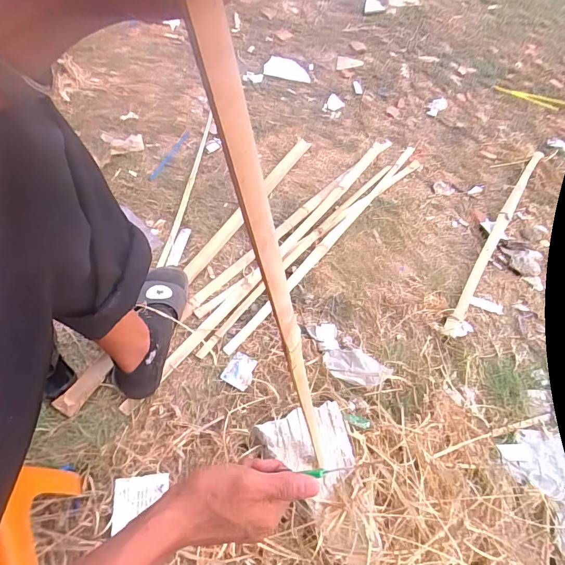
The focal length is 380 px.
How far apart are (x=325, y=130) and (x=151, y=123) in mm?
522

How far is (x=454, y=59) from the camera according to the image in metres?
1.390

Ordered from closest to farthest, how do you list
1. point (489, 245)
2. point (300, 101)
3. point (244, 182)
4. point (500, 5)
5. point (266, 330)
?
point (244, 182), point (266, 330), point (489, 245), point (300, 101), point (500, 5)

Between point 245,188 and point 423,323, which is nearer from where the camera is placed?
point 245,188

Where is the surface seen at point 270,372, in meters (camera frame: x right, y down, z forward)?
(-0.021, 0.159, 0.676)

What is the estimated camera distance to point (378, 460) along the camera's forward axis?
0.560 meters

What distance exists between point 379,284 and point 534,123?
92.8cm

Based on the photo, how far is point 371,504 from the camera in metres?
0.514

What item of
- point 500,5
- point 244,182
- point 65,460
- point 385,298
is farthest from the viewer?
point 500,5

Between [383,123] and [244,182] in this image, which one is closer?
[244,182]

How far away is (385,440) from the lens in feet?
1.936

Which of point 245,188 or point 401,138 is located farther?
point 401,138

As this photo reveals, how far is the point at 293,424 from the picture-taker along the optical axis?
0.575 meters

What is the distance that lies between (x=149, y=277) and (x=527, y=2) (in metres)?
2.150

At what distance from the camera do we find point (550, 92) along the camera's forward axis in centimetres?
139.0

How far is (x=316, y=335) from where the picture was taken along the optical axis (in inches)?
29.42

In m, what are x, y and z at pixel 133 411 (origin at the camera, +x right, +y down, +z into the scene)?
(-0.239, 0.207, 0.615)

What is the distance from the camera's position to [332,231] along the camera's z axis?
890 millimetres

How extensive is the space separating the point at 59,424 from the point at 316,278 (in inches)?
20.60

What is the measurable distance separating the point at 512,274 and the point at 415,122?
60.5 centimetres

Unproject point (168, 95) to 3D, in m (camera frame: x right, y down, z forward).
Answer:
(-0.364, -0.596, 1.223)

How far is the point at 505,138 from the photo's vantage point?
119.5cm

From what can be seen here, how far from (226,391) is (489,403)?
0.471 metres
